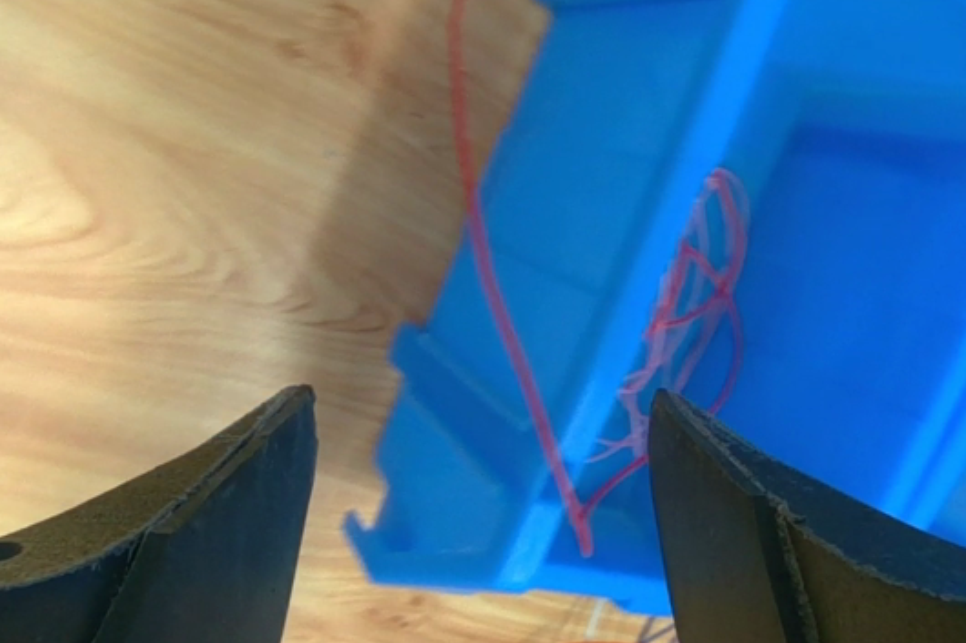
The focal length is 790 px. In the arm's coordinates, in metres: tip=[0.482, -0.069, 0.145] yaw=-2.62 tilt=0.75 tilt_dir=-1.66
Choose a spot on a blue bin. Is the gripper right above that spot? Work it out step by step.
Blue bin: at (799, 39)
Going straight down, the gripper lands at: (295, 262)
Error right in the image ≈ 0.180 m
Error up in the image ≈ 0.076 m
Image right, in the arm's axes = (cos(yaw), sin(yaw)) = (cos(-2.62), sin(-2.62)) = (-0.867, -0.498)
Image up, in the arm's axes = (-sin(yaw), cos(yaw)) = (0.498, -0.867)
Move = error right × image right + error up × image up = 0.180 × (-0.867, -0.498) + 0.076 × (0.498, -0.867) = (-0.118, -0.156) m
Goal = tip + move = (0.482, -0.069) + (-0.118, -0.156) = (0.364, -0.225) m
Distance to move = √((-0.118)² + (-0.156)²) = 0.196 m
Lined up (within 0.02 m)? 0.196 ≥ 0.02, so no
